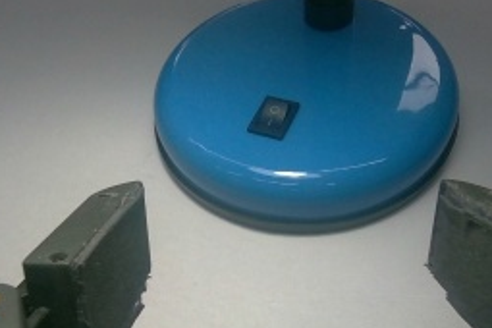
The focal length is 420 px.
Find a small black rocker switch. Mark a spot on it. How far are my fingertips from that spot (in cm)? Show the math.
Where the fingertips would meet: at (292, 236), depth ≈ 11.2 cm
Small black rocker switch: at (273, 116), depth ≈ 17.0 cm
Forward = object depth - fingertip depth = 17.0 - 11.2 = 5.8 cm
Right of the fingertips ≈ -0.3 cm
Down from the fingertips ≈ -4.5 cm
Straight-line distance = √(forward² + right² + down²) = √(5.8² + (-0.3)² + (-4.5)²) = 7.3 cm
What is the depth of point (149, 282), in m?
0.163
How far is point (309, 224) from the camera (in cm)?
16.8
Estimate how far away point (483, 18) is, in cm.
24.0
